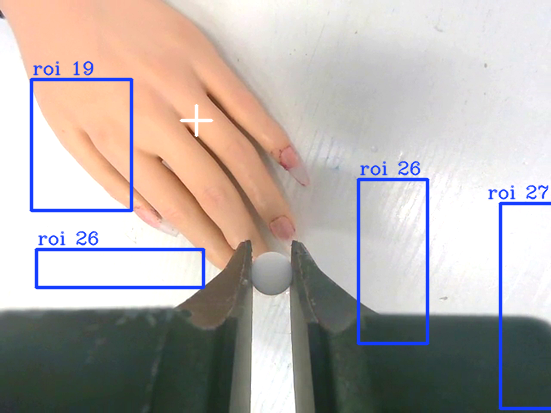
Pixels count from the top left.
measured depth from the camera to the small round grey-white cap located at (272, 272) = 0.121 metres
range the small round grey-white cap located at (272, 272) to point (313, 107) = 0.080 metres
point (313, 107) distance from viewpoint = 0.155 metres
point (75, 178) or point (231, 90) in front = point (231, 90)
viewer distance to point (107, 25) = 0.134 metres
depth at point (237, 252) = 0.130 metres
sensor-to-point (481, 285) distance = 0.149 metres
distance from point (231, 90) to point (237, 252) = 0.069 metres
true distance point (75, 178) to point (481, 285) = 0.219 metres
